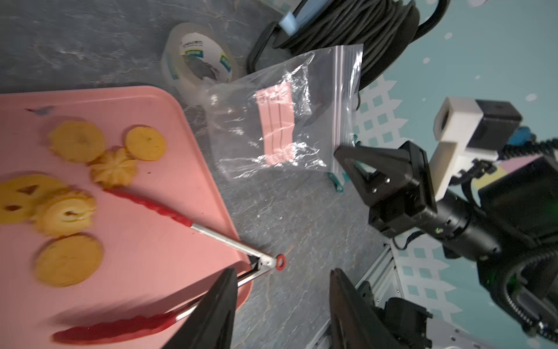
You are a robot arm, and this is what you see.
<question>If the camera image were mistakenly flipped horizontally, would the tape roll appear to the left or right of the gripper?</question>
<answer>right</answer>
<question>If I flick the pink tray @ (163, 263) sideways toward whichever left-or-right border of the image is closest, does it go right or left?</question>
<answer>left</answer>
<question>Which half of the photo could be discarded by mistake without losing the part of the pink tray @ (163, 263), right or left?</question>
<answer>right</answer>
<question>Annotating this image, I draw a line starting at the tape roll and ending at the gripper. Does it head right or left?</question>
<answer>right</answer>
